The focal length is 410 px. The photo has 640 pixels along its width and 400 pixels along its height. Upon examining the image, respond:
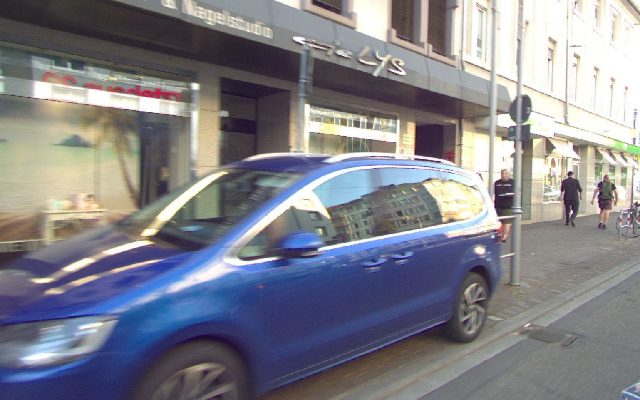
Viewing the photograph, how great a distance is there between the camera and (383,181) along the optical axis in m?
3.15

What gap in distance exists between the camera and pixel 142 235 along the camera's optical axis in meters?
2.79

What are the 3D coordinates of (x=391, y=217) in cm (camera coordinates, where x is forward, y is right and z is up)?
(315, 54, -12)

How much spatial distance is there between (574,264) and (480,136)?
220 inches

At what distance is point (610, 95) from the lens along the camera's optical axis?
21635mm

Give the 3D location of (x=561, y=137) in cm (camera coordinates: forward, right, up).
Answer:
(1675, 956, 241)

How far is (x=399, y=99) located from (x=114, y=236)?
8084 mm

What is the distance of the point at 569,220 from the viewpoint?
1547 centimetres

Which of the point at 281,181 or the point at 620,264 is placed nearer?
the point at 281,181

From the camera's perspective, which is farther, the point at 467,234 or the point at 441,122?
the point at 441,122

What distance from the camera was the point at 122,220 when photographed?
10.8 ft

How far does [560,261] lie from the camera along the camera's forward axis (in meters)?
8.14

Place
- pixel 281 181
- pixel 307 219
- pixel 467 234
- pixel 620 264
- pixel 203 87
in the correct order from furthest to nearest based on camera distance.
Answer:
pixel 620 264
pixel 203 87
pixel 467 234
pixel 307 219
pixel 281 181

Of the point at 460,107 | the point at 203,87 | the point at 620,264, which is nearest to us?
the point at 203,87

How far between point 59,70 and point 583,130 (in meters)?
18.9

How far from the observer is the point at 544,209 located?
16.0m

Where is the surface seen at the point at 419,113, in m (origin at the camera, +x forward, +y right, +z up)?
(10.33, 2.46, 2.08)

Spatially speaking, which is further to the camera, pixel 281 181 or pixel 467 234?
pixel 467 234

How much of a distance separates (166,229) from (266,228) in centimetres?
158

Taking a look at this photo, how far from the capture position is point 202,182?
3.53 m

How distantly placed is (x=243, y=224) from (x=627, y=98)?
28.6 metres

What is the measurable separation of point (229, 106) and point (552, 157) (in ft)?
48.1

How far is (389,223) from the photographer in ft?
10.5
